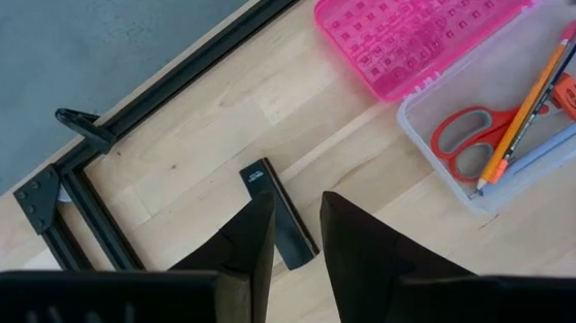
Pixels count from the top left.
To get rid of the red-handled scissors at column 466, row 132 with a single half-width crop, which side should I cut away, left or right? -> right
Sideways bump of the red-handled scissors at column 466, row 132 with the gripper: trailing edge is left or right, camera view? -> left
